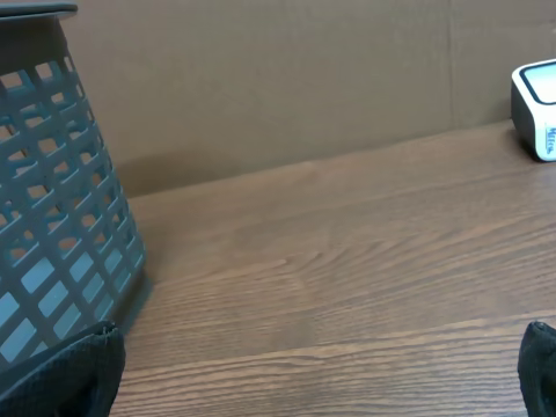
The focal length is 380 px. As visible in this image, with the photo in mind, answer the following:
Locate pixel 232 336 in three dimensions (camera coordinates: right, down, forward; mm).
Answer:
(-40, 114, 338)

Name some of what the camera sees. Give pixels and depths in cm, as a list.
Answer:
- grey plastic basket (26, 209): 27.1 cm

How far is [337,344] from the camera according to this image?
0.295m

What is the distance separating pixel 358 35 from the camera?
530mm

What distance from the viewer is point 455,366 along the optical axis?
0.248 m

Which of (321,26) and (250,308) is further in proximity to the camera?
(321,26)

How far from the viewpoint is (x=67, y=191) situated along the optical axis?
0.310 m

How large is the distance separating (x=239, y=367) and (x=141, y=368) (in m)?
0.093

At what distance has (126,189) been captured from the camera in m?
0.724

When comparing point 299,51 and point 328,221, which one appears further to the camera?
point 299,51

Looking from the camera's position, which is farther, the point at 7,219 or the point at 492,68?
the point at 492,68

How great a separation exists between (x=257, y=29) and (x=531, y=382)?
1.852 feet

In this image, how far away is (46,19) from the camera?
299 millimetres

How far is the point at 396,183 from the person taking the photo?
1.586ft

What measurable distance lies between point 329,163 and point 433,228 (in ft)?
0.801

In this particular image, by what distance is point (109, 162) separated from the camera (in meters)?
0.370

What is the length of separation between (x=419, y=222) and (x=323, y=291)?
0.134 meters

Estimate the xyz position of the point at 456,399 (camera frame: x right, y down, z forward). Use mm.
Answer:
(115, 123, 229)
